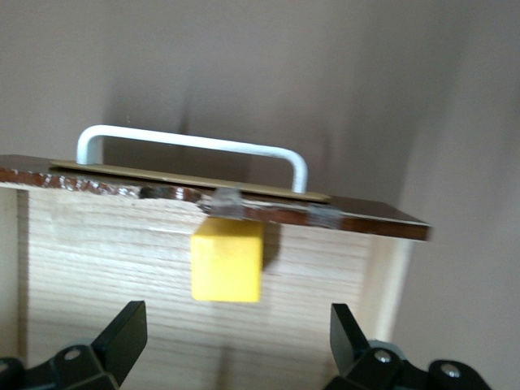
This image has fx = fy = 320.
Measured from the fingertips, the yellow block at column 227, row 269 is 59 mm away.
